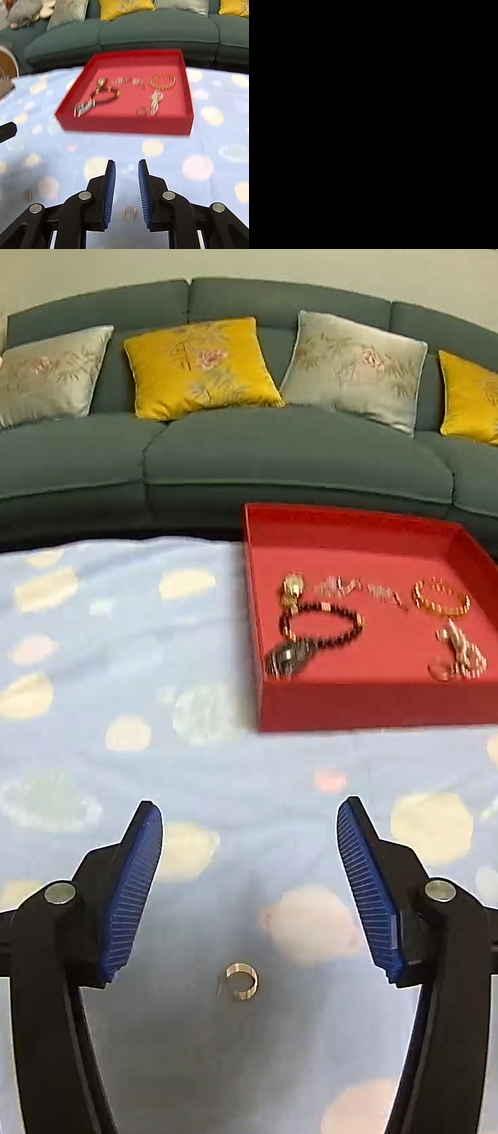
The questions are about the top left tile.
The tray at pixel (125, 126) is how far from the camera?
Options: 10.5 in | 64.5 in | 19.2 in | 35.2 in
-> 10.5 in
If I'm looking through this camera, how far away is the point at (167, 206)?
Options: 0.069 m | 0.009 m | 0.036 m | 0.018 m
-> 0.069 m
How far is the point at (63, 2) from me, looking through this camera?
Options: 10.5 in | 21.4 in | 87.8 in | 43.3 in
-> 43.3 in
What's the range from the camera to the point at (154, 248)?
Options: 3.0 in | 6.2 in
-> 6.2 in
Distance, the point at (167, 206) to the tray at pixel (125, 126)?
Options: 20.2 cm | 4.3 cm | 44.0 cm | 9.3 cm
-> 20.2 cm
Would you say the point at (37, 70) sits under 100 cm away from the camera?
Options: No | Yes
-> No
